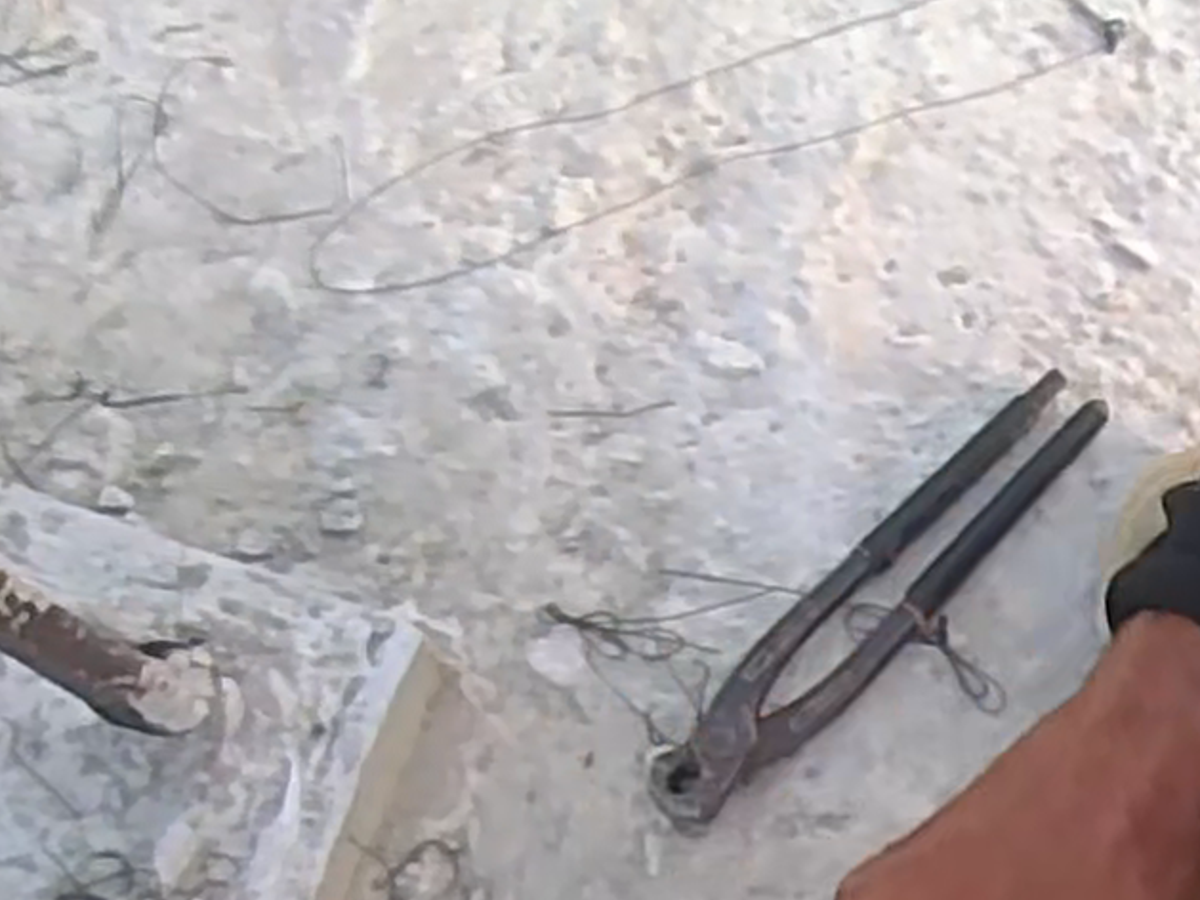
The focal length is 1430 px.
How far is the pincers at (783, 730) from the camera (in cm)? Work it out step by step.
Opposite edges: (663, 812), (1094, 399)
Actual span ≈ 21.5 cm
Span in pixels = √((1094 - 663)² + (812 - 399)²) = 597 px
Distance from the camera = focal length × actual span / span in pixels = 1430 × 21.5 / 597 = 51.5 cm
